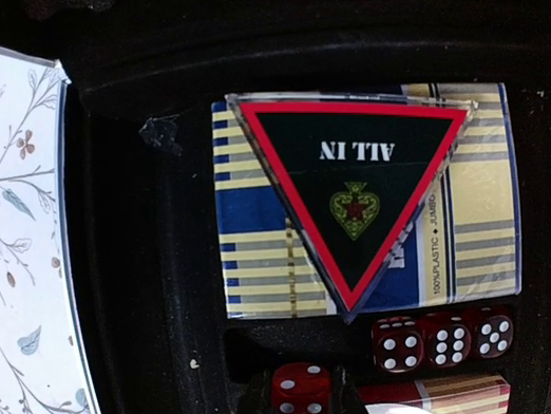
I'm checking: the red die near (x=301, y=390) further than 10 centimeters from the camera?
no
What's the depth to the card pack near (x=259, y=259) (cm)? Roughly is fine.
It's roughly 10 centimeters from the lens.
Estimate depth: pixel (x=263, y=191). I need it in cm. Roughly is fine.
Roughly 10 centimeters.
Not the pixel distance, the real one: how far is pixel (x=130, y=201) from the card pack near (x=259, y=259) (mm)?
About 57 millimeters.
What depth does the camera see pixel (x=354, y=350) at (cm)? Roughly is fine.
About 12 centimeters from the camera.
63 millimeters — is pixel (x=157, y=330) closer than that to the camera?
no
